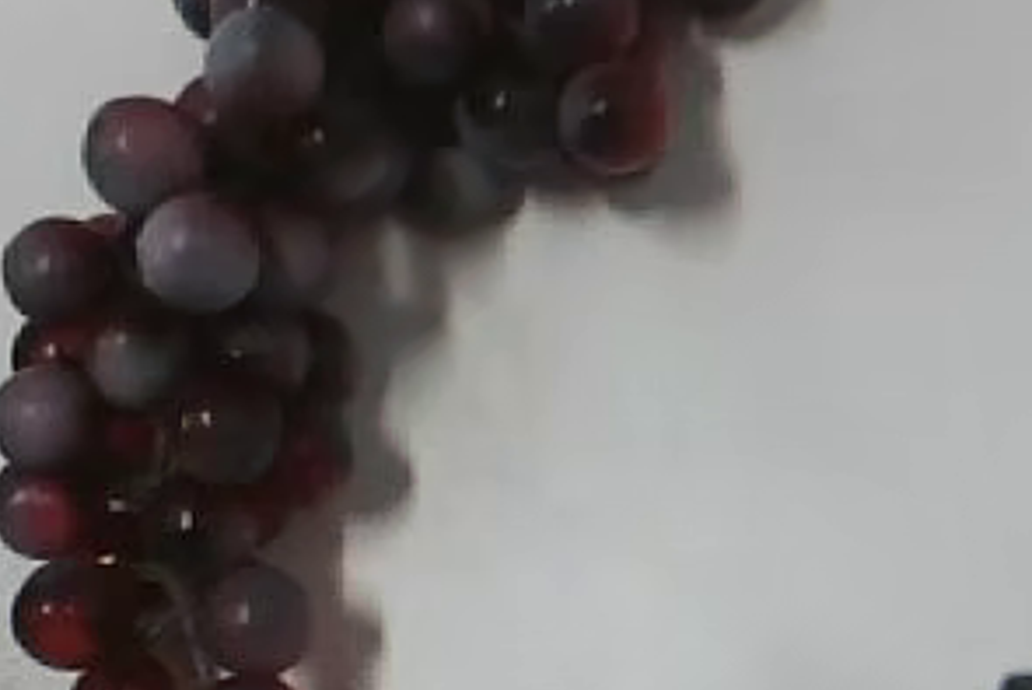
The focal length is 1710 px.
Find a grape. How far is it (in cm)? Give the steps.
Position in the image: (197, 250)
Edge pixels: (154, 212), (241, 299)
Span in pixels = √((241 - 154)² + (299 - 212)²) = 123 px
True span ≈ 1.8 cm
Distance from the camera = focal length · true span / span in pixels = 1710 · 1.8 / 123 = 25.0 cm
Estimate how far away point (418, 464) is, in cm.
28.6
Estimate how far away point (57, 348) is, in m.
0.262
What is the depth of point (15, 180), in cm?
31.1
